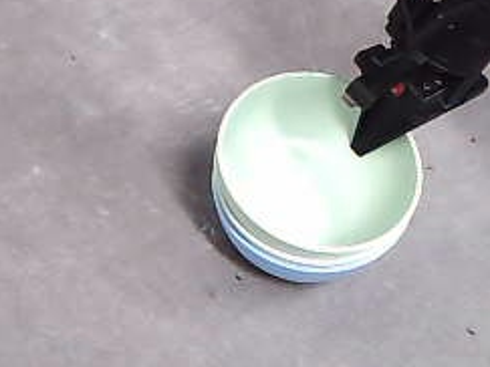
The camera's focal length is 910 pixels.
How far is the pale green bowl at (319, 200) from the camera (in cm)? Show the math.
Actual span ≈ 14.1 cm
Edges: (233, 102), (397, 237)
Apparent span = √((397 − 233)² + (237 − 102)²) = 212 px
Distance = focal length × actual span ÷ apparent span = 910 × 14.1 ÷ 212 = 60.5 cm
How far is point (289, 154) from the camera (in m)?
0.65
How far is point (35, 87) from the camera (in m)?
0.73
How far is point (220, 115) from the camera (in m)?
0.73
